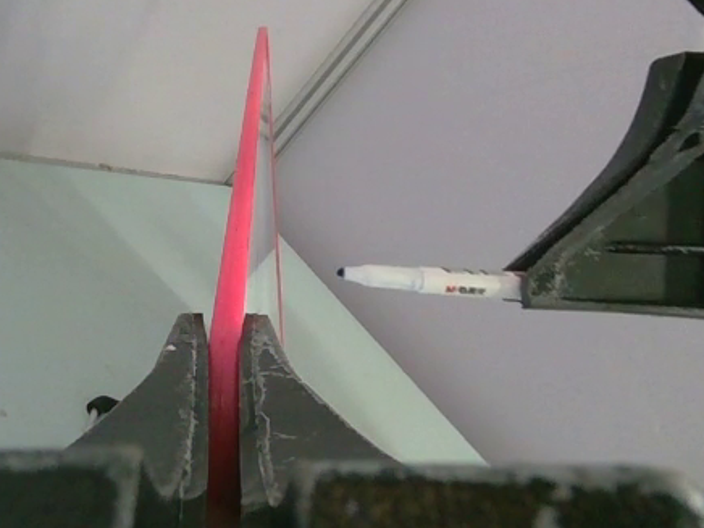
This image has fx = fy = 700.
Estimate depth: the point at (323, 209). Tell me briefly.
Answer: The point at (323, 209) is at a depth of 97.7 centimetres.
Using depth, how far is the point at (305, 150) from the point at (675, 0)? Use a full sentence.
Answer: Taking depth into account, the point at (305, 150) and the point at (675, 0) are 47.0 centimetres apart.
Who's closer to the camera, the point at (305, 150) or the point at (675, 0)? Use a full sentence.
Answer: Comparing the point at (305, 150) and the point at (675, 0), the smaller distance from the camera belongs to the point at (675, 0).
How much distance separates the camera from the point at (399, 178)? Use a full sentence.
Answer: In camera coordinates, the point at (399, 178) has a depth of 93.9 centimetres.
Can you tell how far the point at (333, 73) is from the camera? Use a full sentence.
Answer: The z-distance from the camera to the point at (333, 73) is 94.6 centimetres.
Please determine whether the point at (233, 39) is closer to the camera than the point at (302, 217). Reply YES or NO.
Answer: YES
